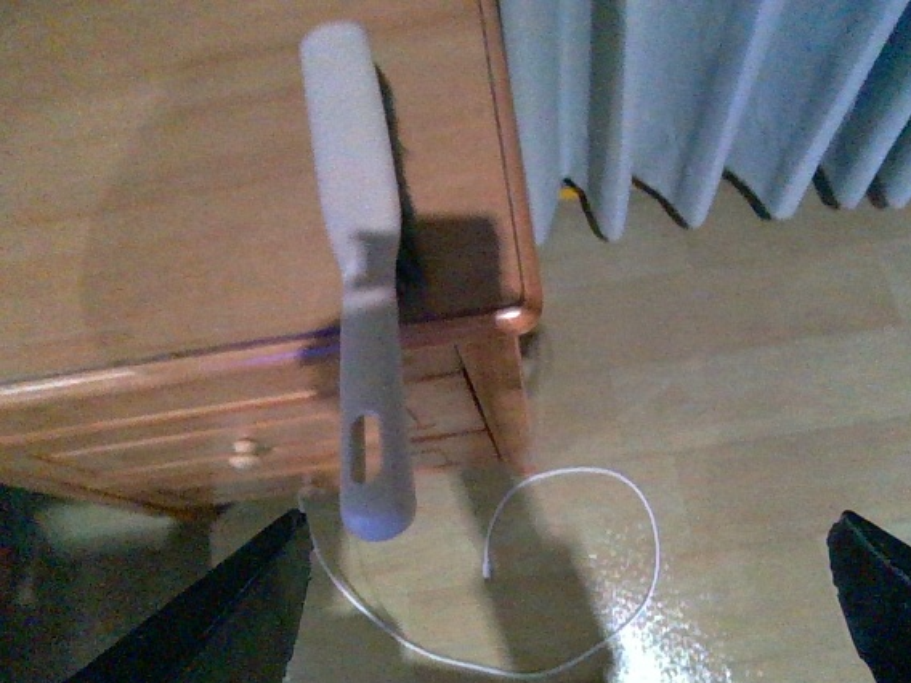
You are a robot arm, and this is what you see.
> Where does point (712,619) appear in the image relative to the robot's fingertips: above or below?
Below.
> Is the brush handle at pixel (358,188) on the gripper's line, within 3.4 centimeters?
no
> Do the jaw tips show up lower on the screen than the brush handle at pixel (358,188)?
Yes.
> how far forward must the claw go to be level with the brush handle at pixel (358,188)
Roughly 23.0 centimeters.
